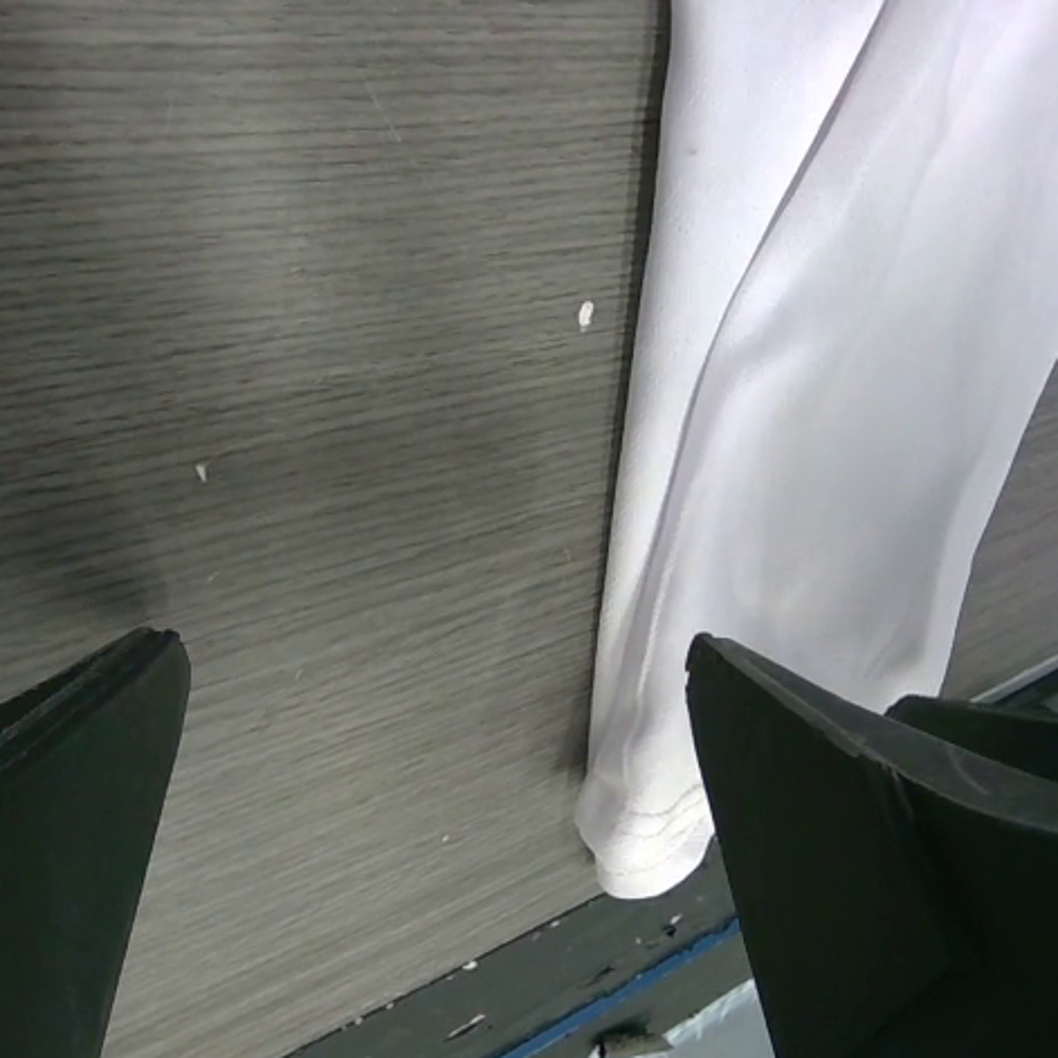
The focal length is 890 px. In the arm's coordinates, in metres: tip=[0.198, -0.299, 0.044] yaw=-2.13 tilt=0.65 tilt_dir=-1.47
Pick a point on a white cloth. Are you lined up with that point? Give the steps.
White cloth: at (892, 180)
Spot straight below the gripper: (352, 572)
Gap right in the image ≈ 0.137 m
Gap up in the image ≈ 0.066 m
Image right, in the arm's axes = (cos(yaw), sin(yaw)) = (cos(-2.13), sin(-2.13)) = (-0.531, -0.848)
Image up, in the arm's axes = (-sin(yaw), cos(yaw)) = (0.848, -0.531)
Move = gap right × image right + gap up × image up = 0.137 × (-0.531, -0.848) + 0.066 × (0.848, -0.531) = (-0.017, -0.151) m
Goal = tip + move = (0.198, -0.299) + (-0.017, -0.151) = (0.181, -0.450) m
Length of the move = √((-0.017)² + (-0.151)²) = 0.152 m
Lined up (within 0.02 m)? 0.152 ≥ 0.02, so no
